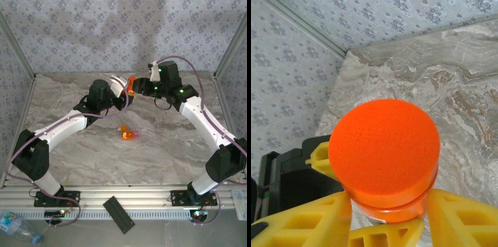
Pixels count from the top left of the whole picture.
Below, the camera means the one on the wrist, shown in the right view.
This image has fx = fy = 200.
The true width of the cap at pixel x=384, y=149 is 4.6 centimetres.
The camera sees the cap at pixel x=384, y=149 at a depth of 8.5 centimetres.
